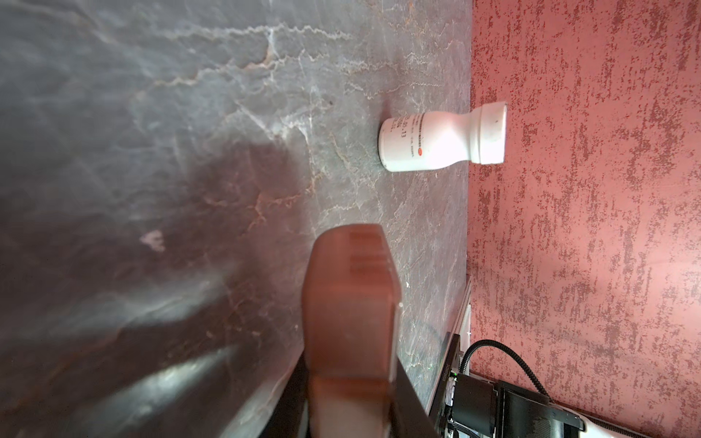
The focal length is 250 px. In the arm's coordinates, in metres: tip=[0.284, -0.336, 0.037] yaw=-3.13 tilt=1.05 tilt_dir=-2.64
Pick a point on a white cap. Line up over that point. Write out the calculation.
White cap: at (490, 142)
Where the gripper would land: (293, 340)
Gap right in the picture: about 0.078 m
Gap up in the picture: about 0.087 m
Picture right, in the arm's axes = (cos(yaw), sin(yaw)) = (cos(-3.13), sin(-3.13)) = (-1.000, -0.012)
Picture up, in the arm's axes = (-sin(yaw), cos(yaw)) = (0.012, -1.000)
Move = gap right * picture right + gap up * picture up = 0.078 * (-1.000, -0.012) + 0.087 * (0.012, -1.000) = (-0.077, -0.088) m
Goal = tip + move = (0.284, -0.336) + (-0.077, -0.088) = (0.207, -0.424) m
Distance to move = sqrt((-0.077)^2 + (-0.088)^2) = 0.117 m
Already lined up (within 0.02 m)? 0.117 >= 0.02, so no
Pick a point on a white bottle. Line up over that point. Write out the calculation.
White bottle: at (429, 140)
Where the gripper would land: (293, 340)
Gap right in the picture: about 0.076 m
Gap up in the picture: about 0.092 m
Picture right, in the arm's axes = (cos(yaw), sin(yaw)) = (cos(-3.13), sin(-3.13)) = (-1.000, -0.012)
Picture up, in the arm's axes = (-sin(yaw), cos(yaw)) = (0.012, -1.000)
Move = gap right * picture right + gap up * picture up = 0.076 * (-1.000, -0.012) + 0.092 * (0.012, -1.000) = (-0.075, -0.093) m
Goal = tip + move = (0.284, -0.336) + (-0.075, -0.093) = (0.209, -0.429) m
Distance to move = sqrt((-0.075)^2 + (-0.093)^2) = 0.119 m
Already lined up (within 0.02 m)? 0.119 >= 0.02, so no
